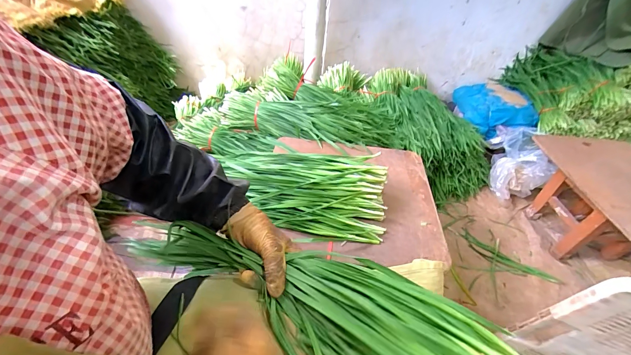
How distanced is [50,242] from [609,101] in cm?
162.0

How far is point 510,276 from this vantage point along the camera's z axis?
0.938 m

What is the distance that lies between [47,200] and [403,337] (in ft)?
1.020

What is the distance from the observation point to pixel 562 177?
1037 millimetres

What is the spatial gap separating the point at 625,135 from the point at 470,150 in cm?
66.6

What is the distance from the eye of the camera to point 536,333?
64.0 centimetres

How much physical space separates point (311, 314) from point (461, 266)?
798 millimetres

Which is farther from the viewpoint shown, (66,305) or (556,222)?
(556,222)

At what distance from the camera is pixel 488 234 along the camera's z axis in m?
1.046

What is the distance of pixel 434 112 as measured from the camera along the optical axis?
112.0 centimetres

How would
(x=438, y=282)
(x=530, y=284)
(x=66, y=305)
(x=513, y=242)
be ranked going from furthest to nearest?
(x=513, y=242) → (x=530, y=284) → (x=438, y=282) → (x=66, y=305)

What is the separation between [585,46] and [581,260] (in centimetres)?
91.7

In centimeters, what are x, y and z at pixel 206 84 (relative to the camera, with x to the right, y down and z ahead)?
(-49.9, -42.8, 132.2)

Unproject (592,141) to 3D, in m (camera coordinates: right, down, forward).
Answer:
(1.016, -0.131, 1.057)

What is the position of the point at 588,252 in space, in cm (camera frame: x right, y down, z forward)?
(99.6, 27.4, 105.2)

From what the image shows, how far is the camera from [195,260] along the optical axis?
1.312 ft

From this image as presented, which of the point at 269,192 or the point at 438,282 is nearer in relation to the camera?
the point at 438,282

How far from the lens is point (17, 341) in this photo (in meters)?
0.140

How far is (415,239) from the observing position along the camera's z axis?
59.3cm

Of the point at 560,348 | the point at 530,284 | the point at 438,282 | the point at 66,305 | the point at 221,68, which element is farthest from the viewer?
the point at 221,68

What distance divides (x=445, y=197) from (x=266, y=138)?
0.740 meters

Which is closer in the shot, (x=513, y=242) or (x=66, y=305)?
(x=66, y=305)

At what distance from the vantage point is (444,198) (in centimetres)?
112.7
